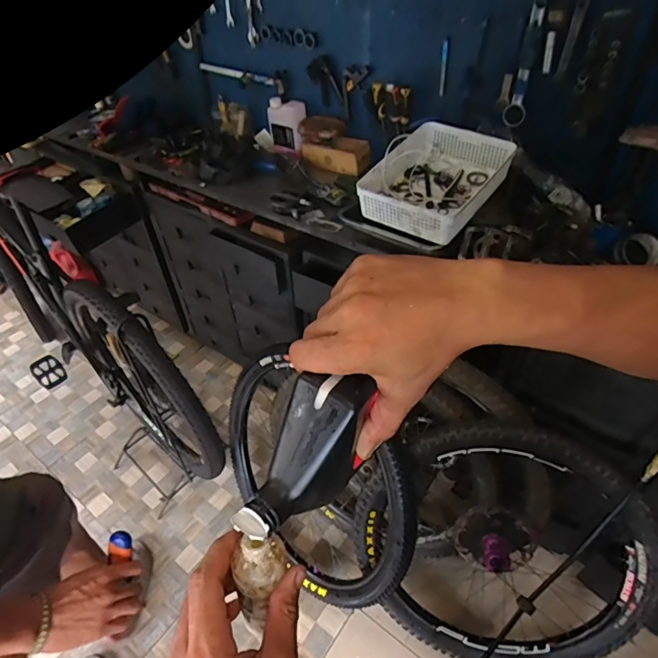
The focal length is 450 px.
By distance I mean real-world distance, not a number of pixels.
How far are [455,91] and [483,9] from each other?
0.185 meters

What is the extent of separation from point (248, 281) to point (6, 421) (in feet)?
4.017

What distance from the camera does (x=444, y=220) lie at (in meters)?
0.938

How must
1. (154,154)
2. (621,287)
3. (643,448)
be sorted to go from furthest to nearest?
1. (154,154)
2. (643,448)
3. (621,287)

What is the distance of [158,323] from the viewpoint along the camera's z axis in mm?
2286

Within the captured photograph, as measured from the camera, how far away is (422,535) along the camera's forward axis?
135.6 cm

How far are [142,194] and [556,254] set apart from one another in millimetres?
1448

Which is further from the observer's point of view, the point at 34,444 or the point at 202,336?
the point at 202,336

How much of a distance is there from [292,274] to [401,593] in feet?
3.083

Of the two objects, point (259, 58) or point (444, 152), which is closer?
point (444, 152)

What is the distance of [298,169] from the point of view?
146.1cm

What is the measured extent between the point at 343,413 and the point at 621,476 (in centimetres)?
92.3

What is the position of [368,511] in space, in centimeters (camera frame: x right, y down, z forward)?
(10.0, 46.3, 113.9)

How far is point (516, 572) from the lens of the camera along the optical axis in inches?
42.75

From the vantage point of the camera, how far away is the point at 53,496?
76.0 cm

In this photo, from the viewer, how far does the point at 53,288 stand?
1448 mm

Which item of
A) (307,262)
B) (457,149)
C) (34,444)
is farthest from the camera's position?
(34,444)

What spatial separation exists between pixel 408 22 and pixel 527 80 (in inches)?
13.70

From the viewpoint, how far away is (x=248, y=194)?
1.361 metres

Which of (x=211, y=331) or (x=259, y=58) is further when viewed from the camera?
(x=211, y=331)

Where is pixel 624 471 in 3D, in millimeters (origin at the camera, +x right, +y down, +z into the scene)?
(651, 314, 987)

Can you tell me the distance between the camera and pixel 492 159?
3.726 ft

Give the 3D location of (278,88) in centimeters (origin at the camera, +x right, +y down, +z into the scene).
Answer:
(-16.8, -80.1, 149.7)
